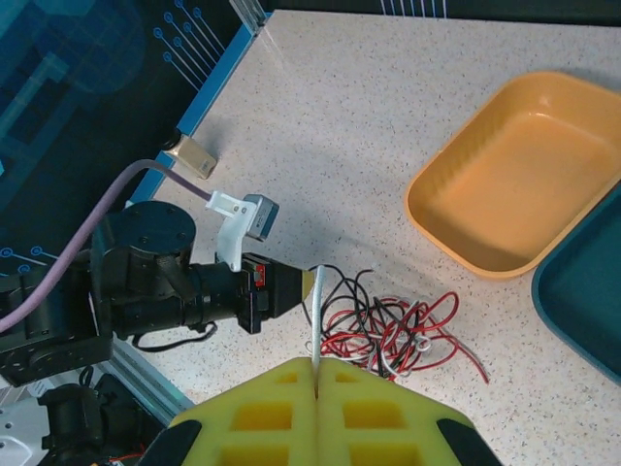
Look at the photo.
**Question:** What distance is the point at x=485, y=29 from the camera at?
A. 56.9 cm
B. 120.5 cm
**Answer:** A

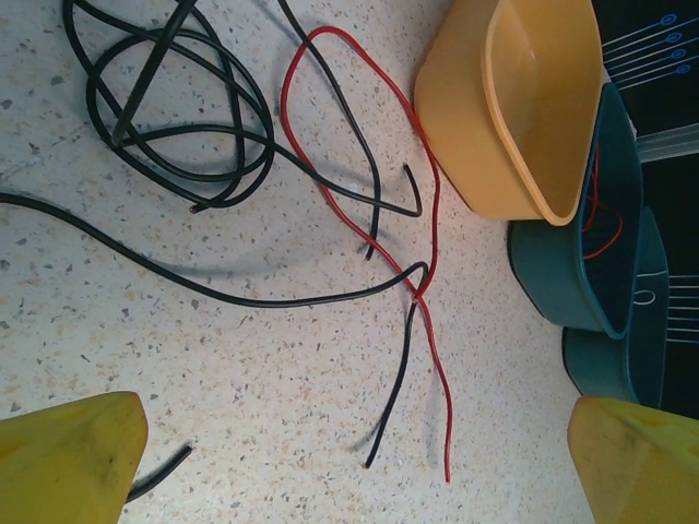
**Question:** What distance is the point at x=495, y=338 from the camera at?
A. 36.2 cm
B. 206.3 cm
C. 115.5 cm
D. 64.7 cm
**Answer:** A

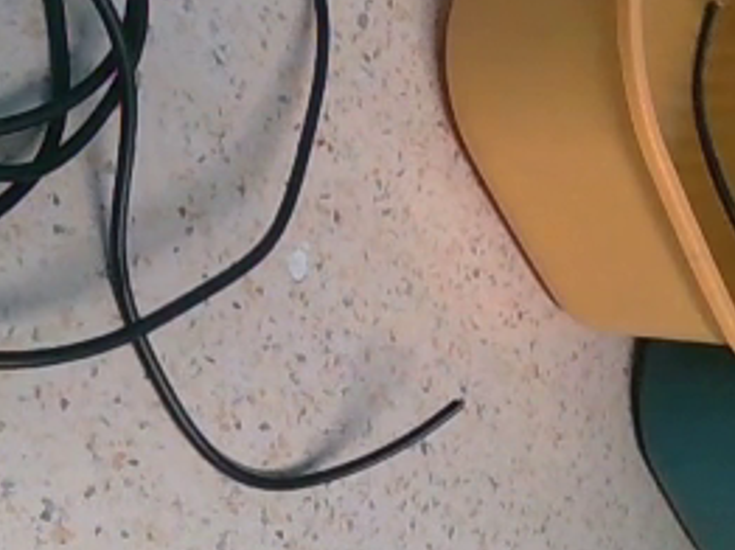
**Question:** What distance is the point at x=725, y=500 from the camera at?
A. 41.1 cm
B. 22.7 cm
**Answer:** A

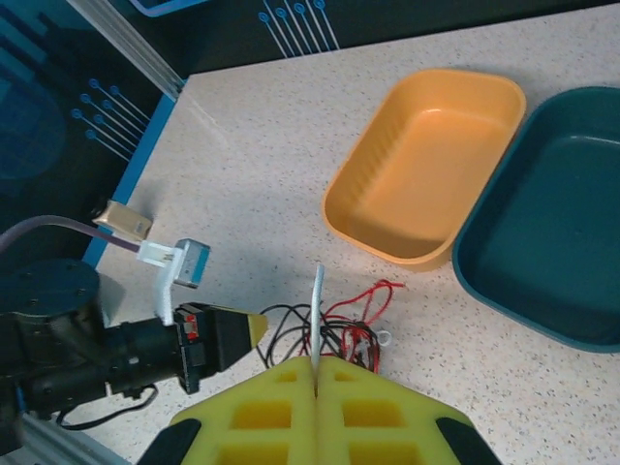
**Question:** What distance is the point at x=45, y=286 from the camera at?
A. 14.9 cm
B. 25.4 cm
C. 8.7 cm
**Answer:** B

